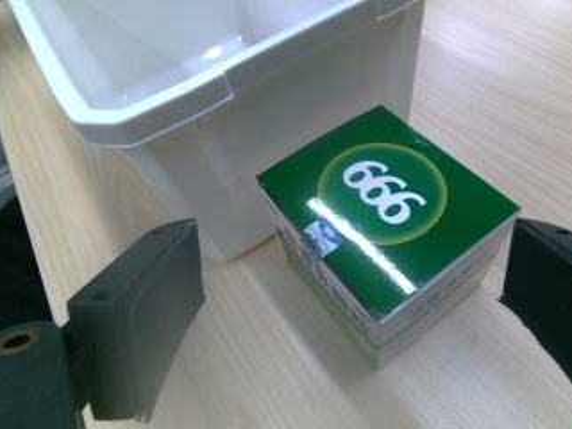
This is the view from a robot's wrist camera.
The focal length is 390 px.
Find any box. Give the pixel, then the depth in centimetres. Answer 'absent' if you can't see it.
x=388, y=222, 15 cm
